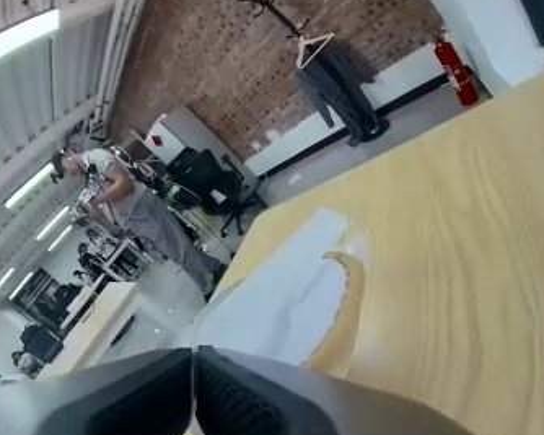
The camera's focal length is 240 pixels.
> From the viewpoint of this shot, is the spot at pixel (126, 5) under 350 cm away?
Yes
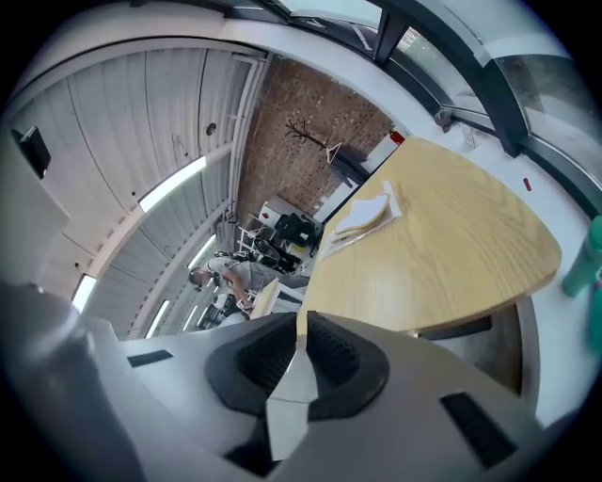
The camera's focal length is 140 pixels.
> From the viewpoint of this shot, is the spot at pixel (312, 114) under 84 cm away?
No
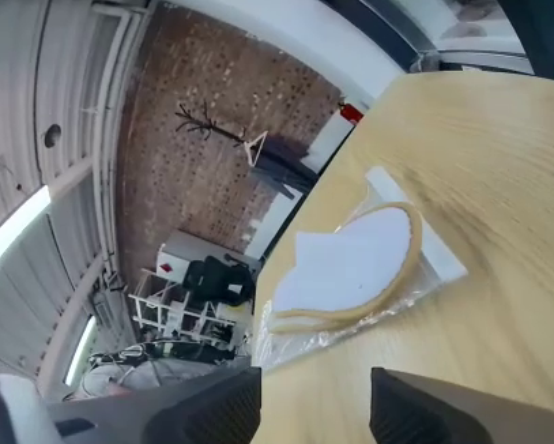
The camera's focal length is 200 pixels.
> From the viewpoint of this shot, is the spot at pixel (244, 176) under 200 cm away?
No
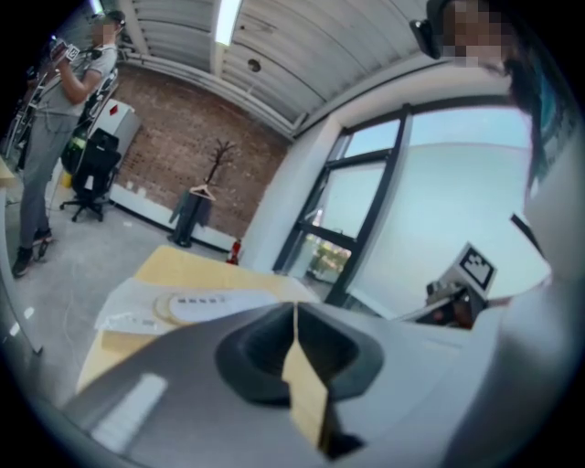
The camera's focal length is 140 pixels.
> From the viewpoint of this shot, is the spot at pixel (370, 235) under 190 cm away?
Yes
